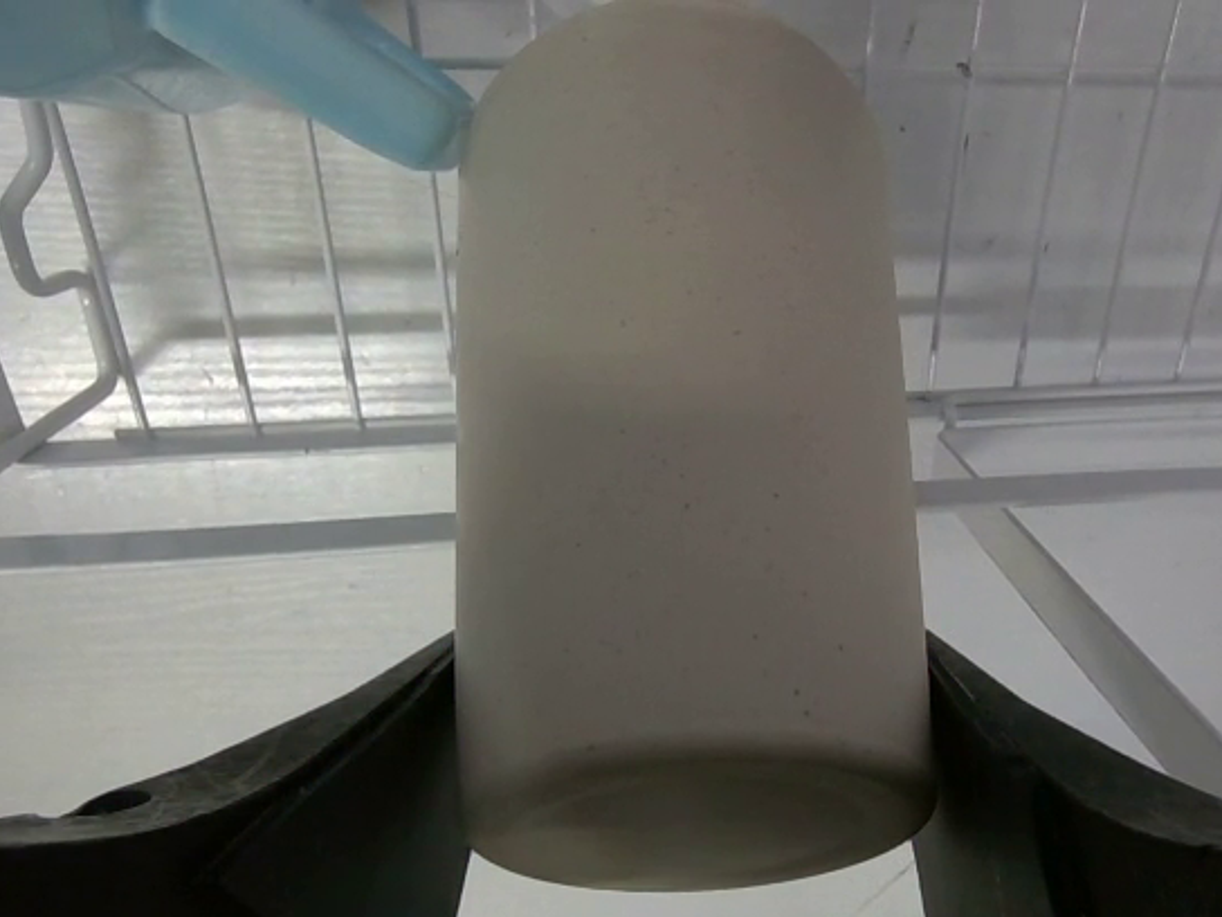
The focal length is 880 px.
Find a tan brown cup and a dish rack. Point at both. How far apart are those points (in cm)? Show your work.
Tan brown cup: at (688, 497), depth ≈ 10.2 cm
Dish rack: at (1068, 405), depth ≈ 25.9 cm
Difference across the image ≈ 11.0 cm
Depth difference = 25.9 - 10.2 = 15.7 cm
Distance = √(difference across the image² + depth difference²) = √(11.0² + 15.7²) = 19.2 cm
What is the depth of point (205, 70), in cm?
14.3
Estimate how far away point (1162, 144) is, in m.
0.273
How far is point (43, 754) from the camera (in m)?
0.314
